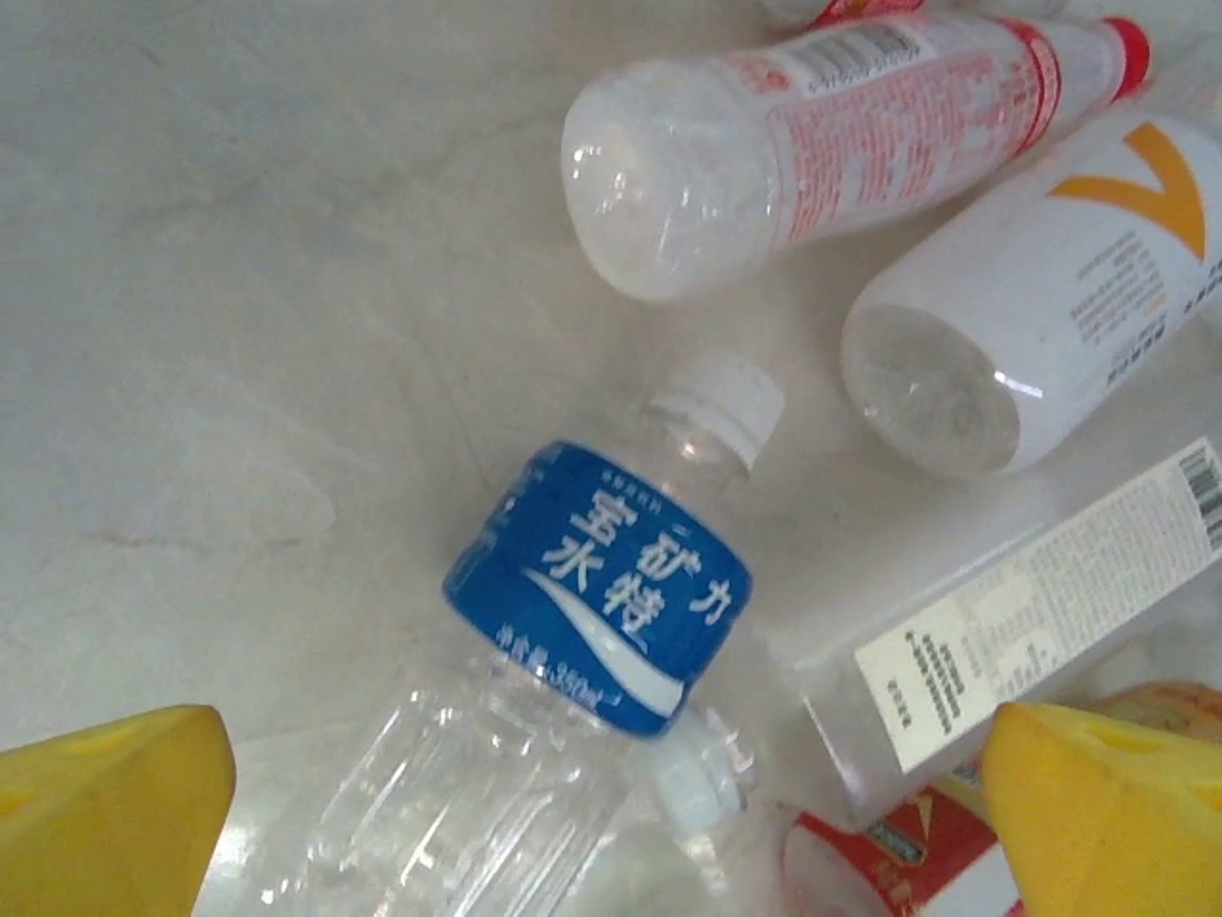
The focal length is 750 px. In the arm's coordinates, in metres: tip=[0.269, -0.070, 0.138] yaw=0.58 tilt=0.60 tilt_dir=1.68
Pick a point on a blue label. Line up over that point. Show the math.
Blue label: pixel (602, 583)
Where the gripper would land: (514, 656)
Offset right in the picture ≈ 0.018 m
Offset up in the picture ≈ 0.015 m
Picture right, in the arm's axes = (cos(yaw), sin(yaw)) = (cos(0.58), sin(0.58)) = (0.836, 0.548)
Picture up, in the arm's axes = (-sin(yaw), cos(yaw)) = (-0.548, 0.836)
Move = offset right * picture right + offset up * picture up = 0.018 * (0.836, 0.548) + 0.015 * (-0.548, 0.836) = (0.007, 0.022) m
New position = tip + move = (0.269, -0.070) + (0.007, 0.022) = (0.276, -0.048) m
Length of the move = sqrt(0.007^2 + 0.022^2) = 0.023 m
Lined up to begin with (within 0.02 m)? 0.023 >= 0.02, so no
